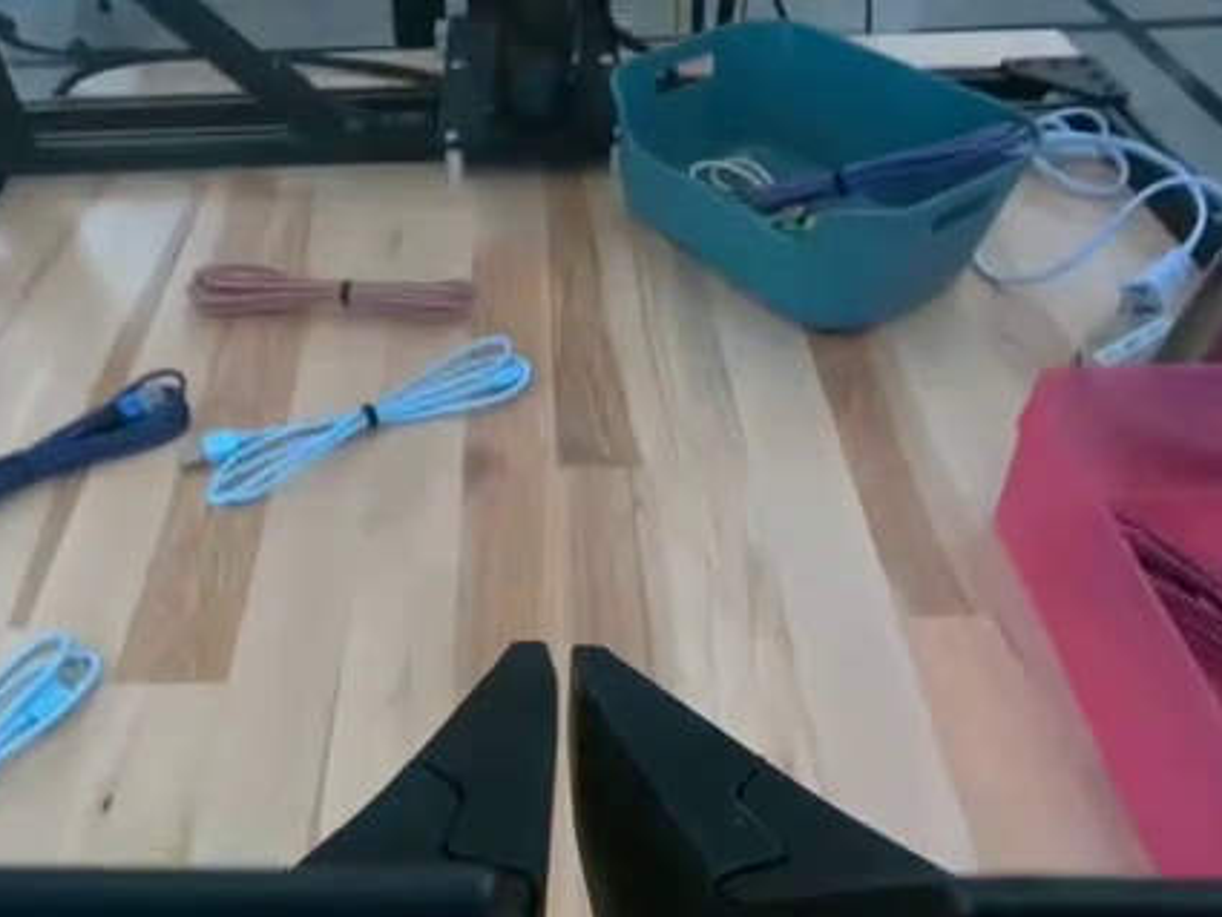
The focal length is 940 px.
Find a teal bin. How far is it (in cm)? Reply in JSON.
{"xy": [769, 90], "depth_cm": 57.6}
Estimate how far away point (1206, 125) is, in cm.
240.5
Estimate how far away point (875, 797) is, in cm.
32.2
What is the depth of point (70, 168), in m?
0.637
